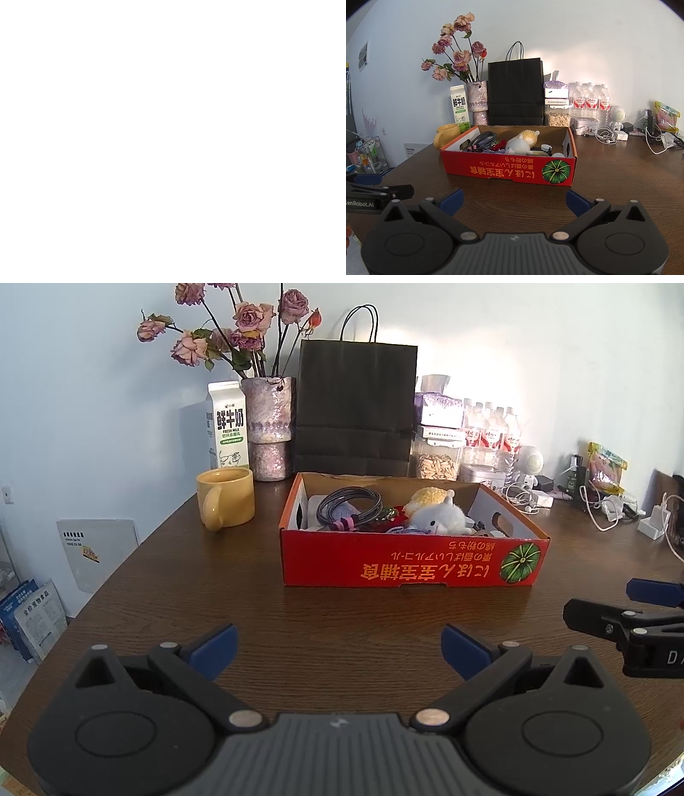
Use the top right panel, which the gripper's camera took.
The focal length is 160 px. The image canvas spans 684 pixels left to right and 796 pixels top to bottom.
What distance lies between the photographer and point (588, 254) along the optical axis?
0.04 meters

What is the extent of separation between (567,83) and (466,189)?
2.120ft

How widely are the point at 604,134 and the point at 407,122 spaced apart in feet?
4.53

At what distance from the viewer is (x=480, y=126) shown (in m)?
0.56

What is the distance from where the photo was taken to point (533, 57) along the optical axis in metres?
0.66

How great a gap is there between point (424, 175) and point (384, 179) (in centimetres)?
16.9

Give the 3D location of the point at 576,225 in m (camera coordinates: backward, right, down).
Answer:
(-0.062, 0.028, 0.033)

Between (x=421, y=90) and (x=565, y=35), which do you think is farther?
(x=421, y=90)

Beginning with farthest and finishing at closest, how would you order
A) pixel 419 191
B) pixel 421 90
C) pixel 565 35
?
pixel 421 90 → pixel 565 35 → pixel 419 191

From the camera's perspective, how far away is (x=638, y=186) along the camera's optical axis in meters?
0.29

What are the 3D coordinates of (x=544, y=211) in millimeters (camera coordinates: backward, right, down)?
(-267, 52, 106)

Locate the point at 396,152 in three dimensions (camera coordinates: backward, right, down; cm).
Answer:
(-129.6, -124.3, -0.5)

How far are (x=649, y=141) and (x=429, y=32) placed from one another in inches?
56.69

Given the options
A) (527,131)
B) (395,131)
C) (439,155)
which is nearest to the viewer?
(527,131)

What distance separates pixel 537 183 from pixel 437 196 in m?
0.23

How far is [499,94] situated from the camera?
68.5cm

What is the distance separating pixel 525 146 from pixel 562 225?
19.2cm

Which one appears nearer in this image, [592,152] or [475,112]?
[592,152]

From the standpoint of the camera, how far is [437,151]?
554mm

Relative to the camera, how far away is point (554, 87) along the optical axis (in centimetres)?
58.0

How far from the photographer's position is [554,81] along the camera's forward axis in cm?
57.4

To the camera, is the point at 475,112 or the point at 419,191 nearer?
the point at 419,191

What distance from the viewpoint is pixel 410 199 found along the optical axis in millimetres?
289
